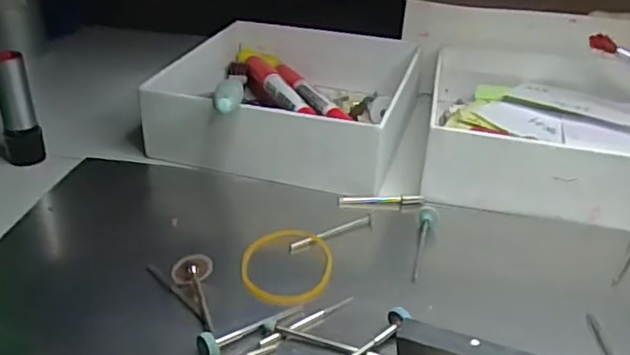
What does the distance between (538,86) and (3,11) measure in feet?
1.231

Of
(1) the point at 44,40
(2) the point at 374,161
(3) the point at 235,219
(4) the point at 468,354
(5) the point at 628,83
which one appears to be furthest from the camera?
(1) the point at 44,40

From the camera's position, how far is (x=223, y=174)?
32.9 centimetres

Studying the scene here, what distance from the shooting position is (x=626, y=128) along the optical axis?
33.7 centimetres

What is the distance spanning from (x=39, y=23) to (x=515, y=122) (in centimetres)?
35.6

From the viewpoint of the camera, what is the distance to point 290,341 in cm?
22.2

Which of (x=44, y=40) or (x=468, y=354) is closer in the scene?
(x=468, y=354)

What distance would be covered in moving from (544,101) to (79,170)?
0.267 meters

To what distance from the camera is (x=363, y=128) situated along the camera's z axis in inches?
11.58

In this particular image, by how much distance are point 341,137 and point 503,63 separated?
15.7 cm

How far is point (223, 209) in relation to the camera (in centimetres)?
33.2

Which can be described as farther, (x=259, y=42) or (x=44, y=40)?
(x=44, y=40)

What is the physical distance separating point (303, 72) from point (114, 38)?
0.618ft

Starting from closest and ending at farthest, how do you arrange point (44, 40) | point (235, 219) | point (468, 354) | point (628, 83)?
point (468, 354)
point (235, 219)
point (628, 83)
point (44, 40)

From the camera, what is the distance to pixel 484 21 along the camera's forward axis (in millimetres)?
399

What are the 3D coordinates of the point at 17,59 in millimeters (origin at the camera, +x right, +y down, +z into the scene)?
(-150, -60, 310)

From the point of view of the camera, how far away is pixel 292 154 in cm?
31.4

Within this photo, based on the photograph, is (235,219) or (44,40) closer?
(235,219)

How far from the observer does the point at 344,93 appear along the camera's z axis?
40.5cm

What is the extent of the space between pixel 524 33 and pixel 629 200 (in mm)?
152

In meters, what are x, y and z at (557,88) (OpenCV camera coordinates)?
(0.153, -0.056, 0.388)

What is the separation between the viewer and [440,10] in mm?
404

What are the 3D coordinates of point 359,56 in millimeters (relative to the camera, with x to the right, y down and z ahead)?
(30, -81, 413)
